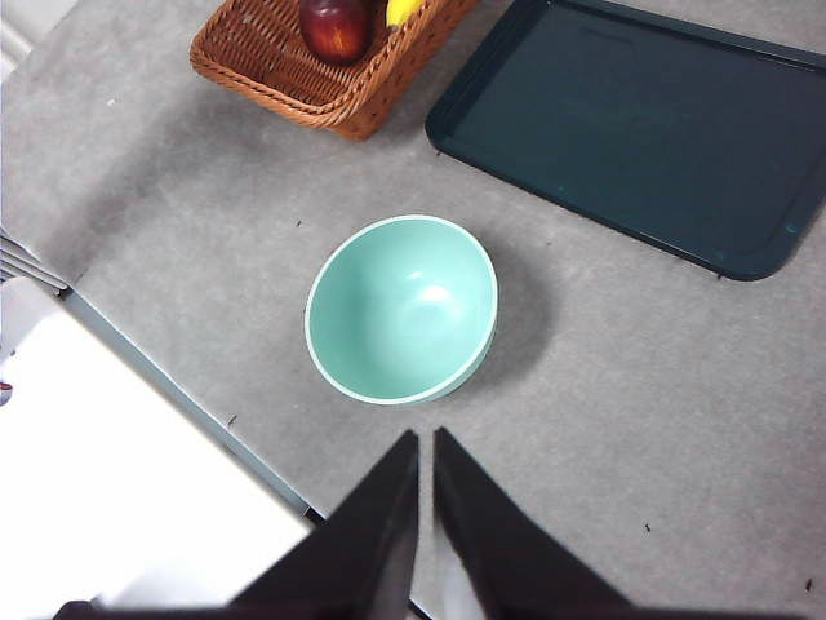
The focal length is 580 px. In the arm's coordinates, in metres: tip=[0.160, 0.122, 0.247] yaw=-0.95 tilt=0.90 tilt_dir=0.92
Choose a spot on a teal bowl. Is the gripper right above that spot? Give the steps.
Teal bowl: at (402, 306)
Spot straight below the gripper: (564, 546)
Gap right in the picture ≈ -0.093 m
Gap up in the picture ≈ 0.154 m
Picture right, in the arm's axes = (cos(yaw), sin(yaw)) = (cos(-0.95), sin(-0.95)) = (0.582, -0.813)
Picture up, in the arm's axes = (-sin(yaw), cos(yaw)) = (0.813, 0.582)
Move = gap right · picture right + gap up · picture up = -0.093 · (0.582, -0.813) + 0.154 · (0.813, 0.582) = (0.071, 0.165) m
Target = tip + move = (0.160, 0.122) + (0.071, 0.165) = (0.231, 0.287) m
Distance to move = √(0.071² + 0.165²) = 0.180 m
Lined up (within 0.02 m)? 0.180 ≥ 0.02, so no
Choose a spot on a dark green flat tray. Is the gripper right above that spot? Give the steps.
Dark green flat tray: at (633, 131)
Spot straight below the gripper: (564, 546)
Gap right in the picture ≈ 0.073 m
Gap up in the picture ≈ 0.259 m
Picture right, in the arm's axes = (cos(yaw), sin(yaw)) = (cos(-0.95), sin(-0.95)) = (0.582, -0.813)
Picture up, in the arm's axes = (-sin(yaw), cos(yaw)) = (0.813, 0.582)
Move = gap right · picture right + gap up · picture up = 0.073 · (0.582, -0.813) + 0.259 · (0.813, 0.582) = (0.253, 0.091) m
Target = tip + move = (0.160, 0.122) + (0.253, 0.091) = (0.413, 0.213) m
Distance to move = √(0.253² + 0.091²) = 0.269 m
Lined up (within 0.02 m)? 0.269 ≥ 0.02, so no
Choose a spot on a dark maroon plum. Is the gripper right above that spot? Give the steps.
Dark maroon plum: at (334, 27)
Spot straight below the gripper: (564, 546)
Gap right in the picture ≈ -0.134 m
Gap up in the picture ≈ 0.382 m
Picture right, in the arm's axes = (cos(yaw), sin(yaw)) = (cos(-0.95), sin(-0.95)) = (0.582, -0.813)
Picture up, in the arm's axes = (-sin(yaw), cos(yaw)) = (0.813, 0.582)
Move = gap right · picture right + gap up · picture up = -0.134 · (0.582, -0.813) + 0.382 · (0.813, 0.582) = (0.233, 0.331) m
Target = tip + move = (0.160, 0.122) + (0.233, 0.331) = (0.393, 0.453) m
Distance to move = √(0.233² + 0.331²) = 0.405 m
Lined up (within 0.02 m)? 0.405 ≥ 0.02, so no
